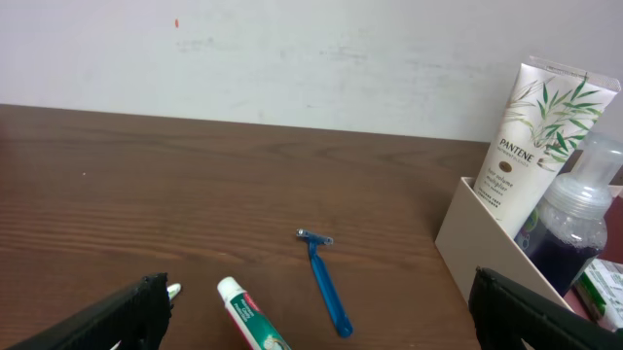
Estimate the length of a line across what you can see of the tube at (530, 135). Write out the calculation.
True size: about 5.7 cm
Edges: (504, 116), (565, 160)
Apparent size = sqrt((565 - 504)^2 + (160 - 116)^2) = 75 px
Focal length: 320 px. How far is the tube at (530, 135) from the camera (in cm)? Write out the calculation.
Distance from the camera = focal length * true size / apparent size = 320 * 5.7 / 75 = 24.3 cm
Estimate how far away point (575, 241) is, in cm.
24.9
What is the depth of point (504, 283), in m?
0.080
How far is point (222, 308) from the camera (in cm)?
27.1
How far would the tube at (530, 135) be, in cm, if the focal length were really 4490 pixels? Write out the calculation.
Distance from the camera = focal length * true size / apparent size = 4490 * 5.7 / 75 = 341.2 cm
